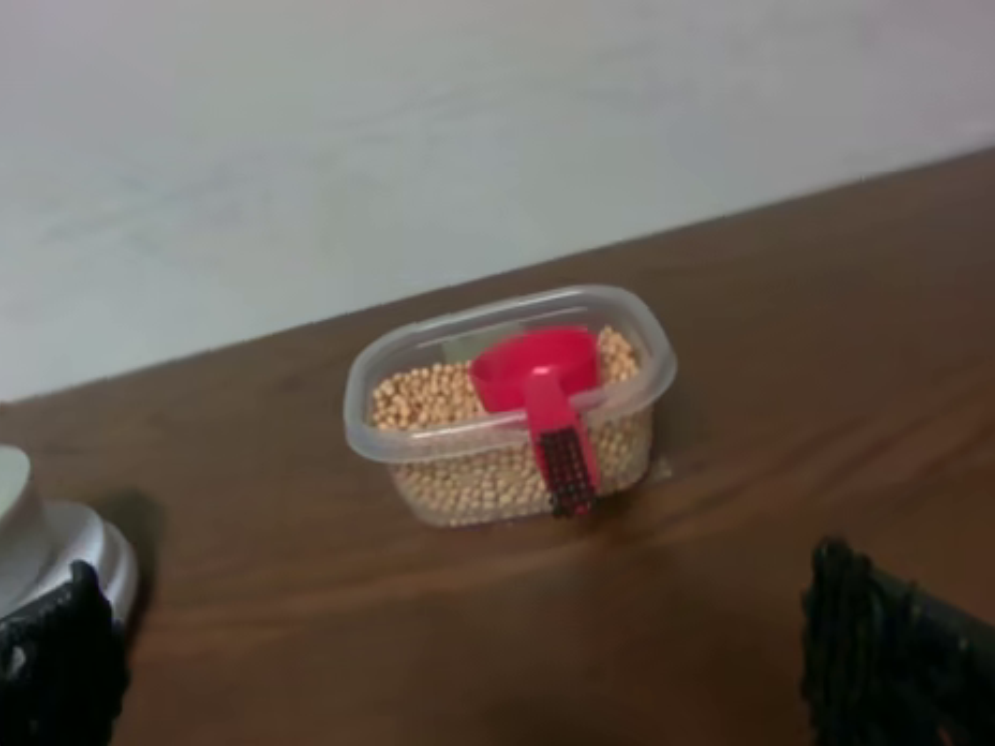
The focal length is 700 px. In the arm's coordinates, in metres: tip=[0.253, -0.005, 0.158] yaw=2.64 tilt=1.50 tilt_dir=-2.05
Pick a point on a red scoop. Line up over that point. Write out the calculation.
Red scoop: at (539, 367)
Spot straight below the gripper: below the picture
Gap right in the picture: about 0.023 m
Gap up in the picture: about 0.229 m
Picture right, in the arm's axes = (cos(yaw), sin(yaw)) = (cos(2.64), sin(2.64)) = (-0.877, 0.481)
Picture up, in the arm's axes = (-sin(yaw), cos(yaw)) = (-0.481, -0.877)
Move = gap right * picture right + gap up * picture up = 0.023 * (-0.877, 0.481) + 0.229 * (-0.481, -0.877) = (-0.130, -0.190) m
Target = tip + move = (0.253, -0.005) + (-0.130, -0.190) = (0.123, -0.195) m
Distance to move = sqrt((-0.130)^2 + (-0.190)^2) = 0.230 m
Lined up already (within 0.02 m)? 0.230 >= 0.02, so no
